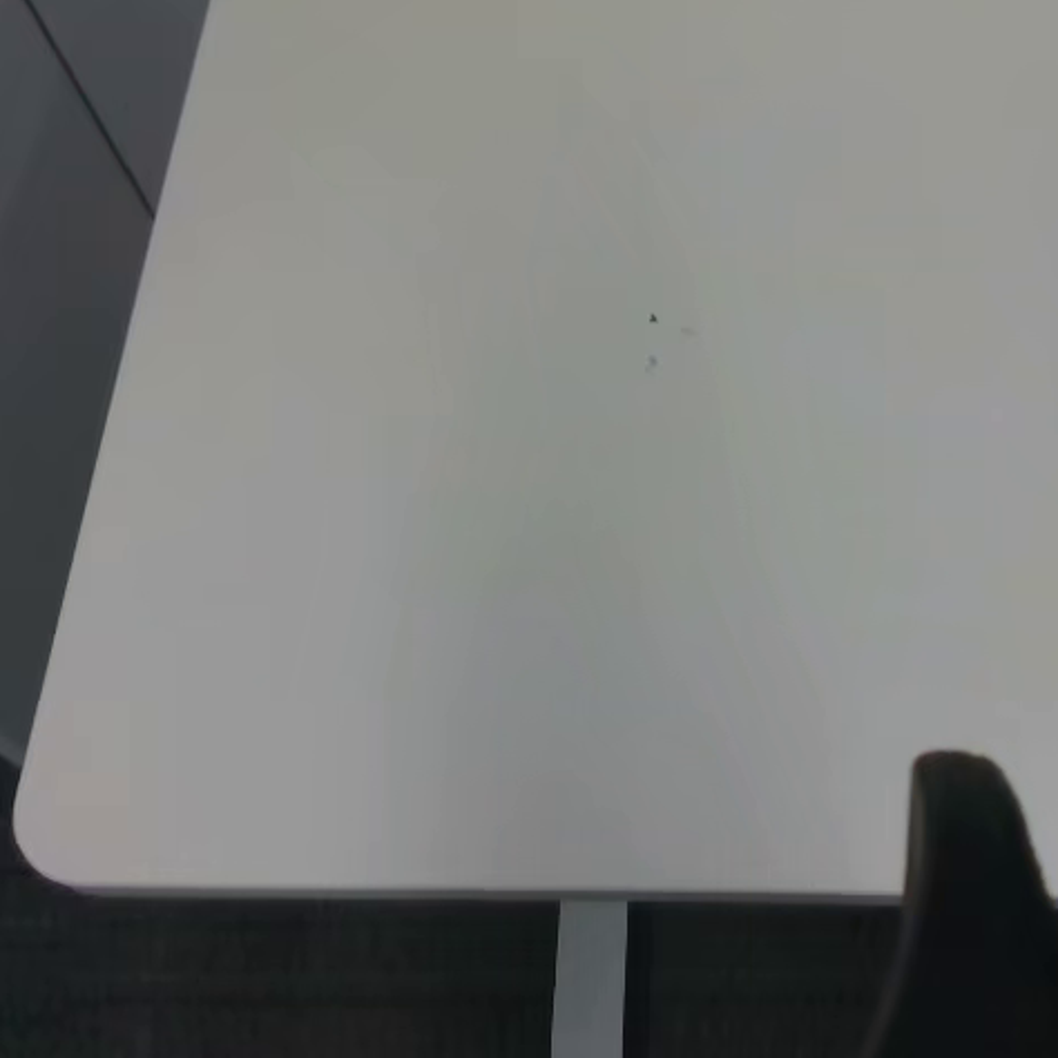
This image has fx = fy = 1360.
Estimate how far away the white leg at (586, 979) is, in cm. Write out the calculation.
Actual size ≈ 6.1 cm
Opposite edges: (555, 978), (622, 981)
Size in the image = √((622 − 555)² + (981 − 978)²) = 67 px
Distance = focal length × actual size / size in the image = 1360 × 6.1 / 67 = 123.8 cm
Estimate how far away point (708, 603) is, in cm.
51.5
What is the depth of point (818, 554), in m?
0.521
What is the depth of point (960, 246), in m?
0.581
